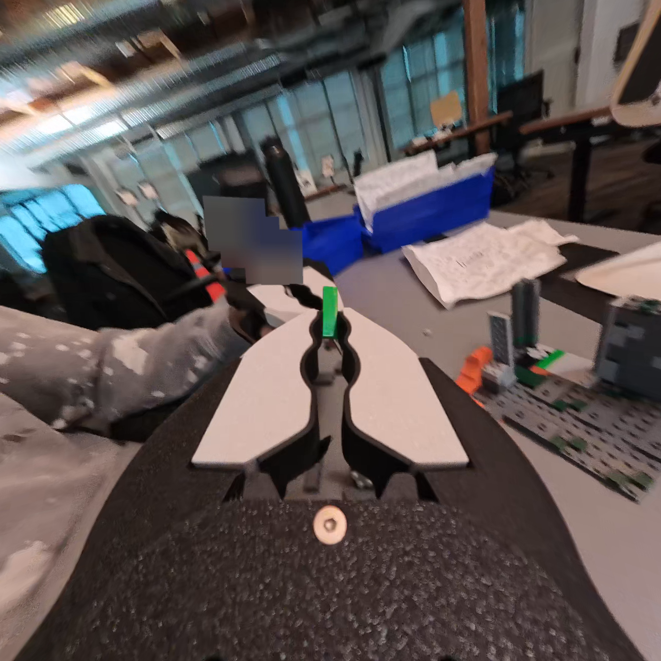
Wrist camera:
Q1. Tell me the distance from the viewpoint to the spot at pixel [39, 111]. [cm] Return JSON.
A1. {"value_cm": 395}

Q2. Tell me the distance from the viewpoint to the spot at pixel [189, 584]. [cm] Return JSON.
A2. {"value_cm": 4}

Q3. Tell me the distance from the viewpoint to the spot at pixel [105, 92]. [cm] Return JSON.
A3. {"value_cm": 402}

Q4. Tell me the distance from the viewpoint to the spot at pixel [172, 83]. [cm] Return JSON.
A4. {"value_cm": 418}

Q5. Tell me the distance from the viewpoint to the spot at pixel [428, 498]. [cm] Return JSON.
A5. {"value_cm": 6}

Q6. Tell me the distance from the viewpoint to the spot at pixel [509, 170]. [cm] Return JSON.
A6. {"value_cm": 353}

